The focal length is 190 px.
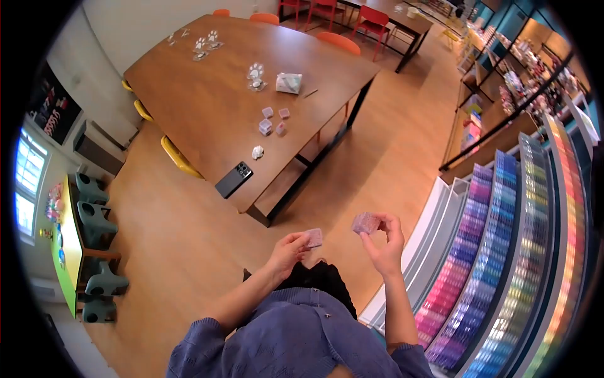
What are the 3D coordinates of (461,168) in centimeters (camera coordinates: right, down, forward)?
(127.4, -16.8, 127.7)

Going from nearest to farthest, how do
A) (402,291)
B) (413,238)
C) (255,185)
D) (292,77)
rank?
1. (402,291)
2. (255,185)
3. (292,77)
4. (413,238)

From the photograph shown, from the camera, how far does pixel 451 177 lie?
4.580 ft

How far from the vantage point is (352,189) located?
1.522 m

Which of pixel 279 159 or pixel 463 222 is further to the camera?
pixel 463 222

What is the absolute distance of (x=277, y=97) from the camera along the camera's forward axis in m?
0.869

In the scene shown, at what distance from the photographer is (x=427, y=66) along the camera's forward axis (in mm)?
2066

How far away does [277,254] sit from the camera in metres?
0.405

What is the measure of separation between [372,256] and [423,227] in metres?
1.376

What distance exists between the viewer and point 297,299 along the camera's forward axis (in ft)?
1.396

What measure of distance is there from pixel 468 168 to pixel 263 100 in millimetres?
1682

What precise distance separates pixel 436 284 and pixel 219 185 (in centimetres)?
122.7

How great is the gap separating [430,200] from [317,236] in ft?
4.901

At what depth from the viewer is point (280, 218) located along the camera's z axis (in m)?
1.373

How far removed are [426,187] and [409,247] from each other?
23.67 inches

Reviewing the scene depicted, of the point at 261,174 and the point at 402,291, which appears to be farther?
the point at 261,174

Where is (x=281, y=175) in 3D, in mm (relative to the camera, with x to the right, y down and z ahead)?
(-244, -98, 1560)

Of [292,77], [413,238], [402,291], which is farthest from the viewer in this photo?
[413,238]

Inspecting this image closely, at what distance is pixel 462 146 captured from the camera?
5.072 feet

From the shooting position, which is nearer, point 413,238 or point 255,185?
point 255,185

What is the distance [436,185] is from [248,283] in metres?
1.730

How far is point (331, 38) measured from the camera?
96.3cm

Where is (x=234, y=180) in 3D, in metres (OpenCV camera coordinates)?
(-0.306, -0.029, 0.724)
